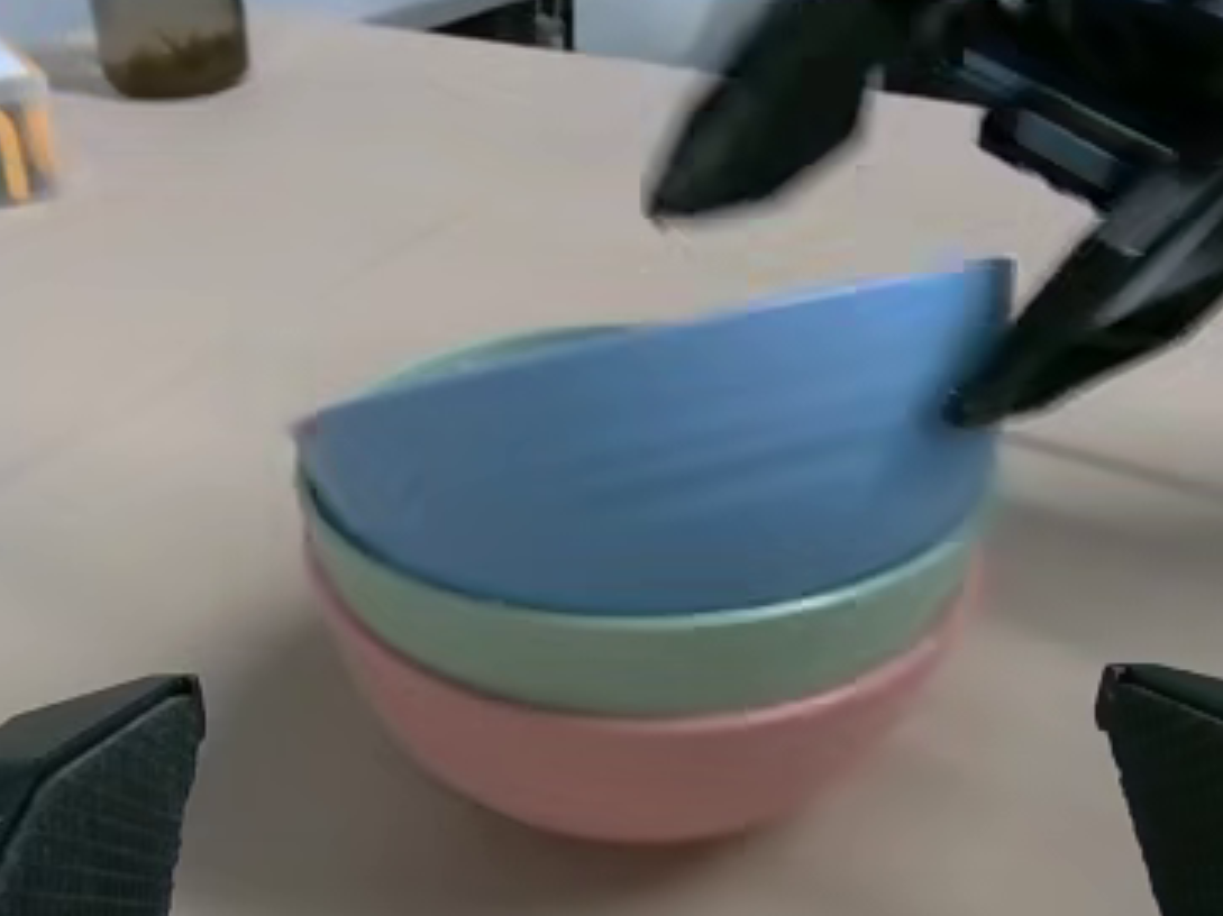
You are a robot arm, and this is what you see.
Going by the photo, to move the green bowl @ (796, 648) to where the pink bowl @ (557, 772) is, would you go right or left? left
To bring the pink bowl @ (557, 772) to the blue bowl @ (753, 459), should the robot move it toward the left or the right side of the image? right
Using the blue bowl @ (753, 459) as the anchor, which vertical direction in the image is the pink bowl @ (557, 772)? Answer up or down. down
To land on the green bowl @ (796, 648), should the blue bowl @ (753, 459) move up or down on screen? down
